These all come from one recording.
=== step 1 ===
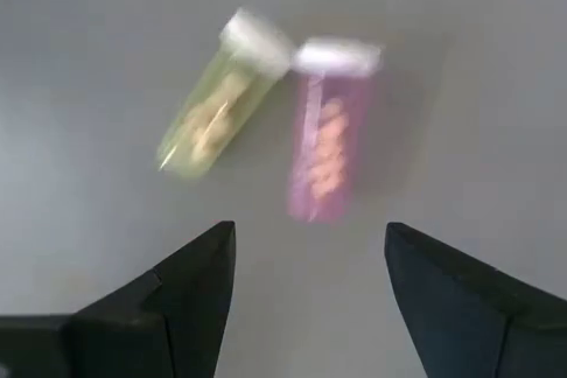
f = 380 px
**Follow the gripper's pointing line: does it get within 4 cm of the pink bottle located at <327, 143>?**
yep

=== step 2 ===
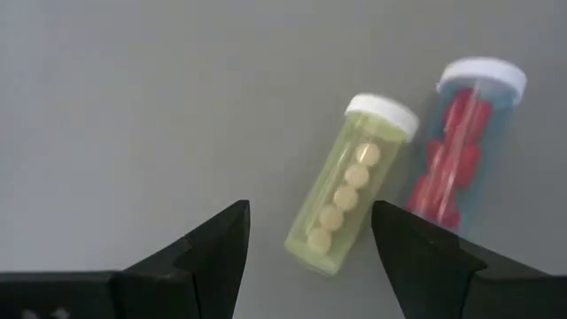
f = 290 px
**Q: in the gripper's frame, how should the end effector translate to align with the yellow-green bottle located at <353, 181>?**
1.6 cm right, 1.0 cm up

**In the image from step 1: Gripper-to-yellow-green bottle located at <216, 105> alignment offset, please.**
3.5 cm left, 2.8 cm up

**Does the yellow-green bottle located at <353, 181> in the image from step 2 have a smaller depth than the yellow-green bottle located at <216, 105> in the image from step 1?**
yep

